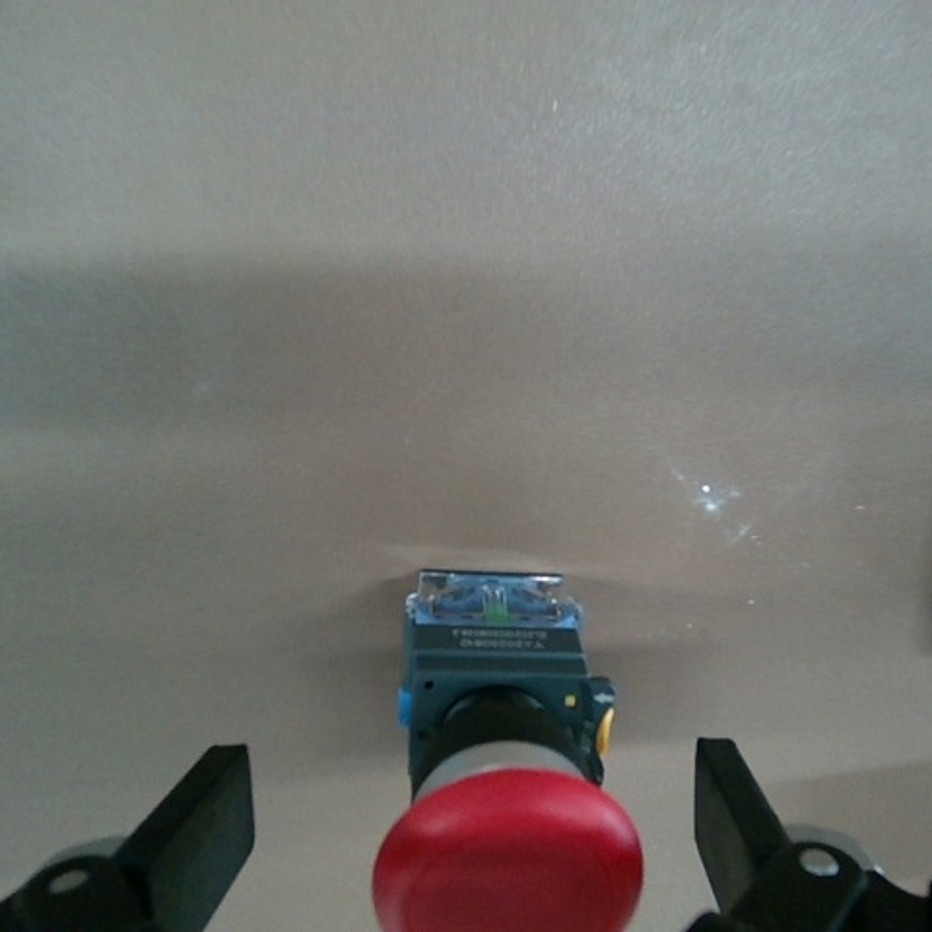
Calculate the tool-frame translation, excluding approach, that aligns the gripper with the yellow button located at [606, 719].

Right: 2.6 centimeters; up: 1.6 centimeters

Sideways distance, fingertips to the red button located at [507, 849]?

Right: 0.8 centimeters

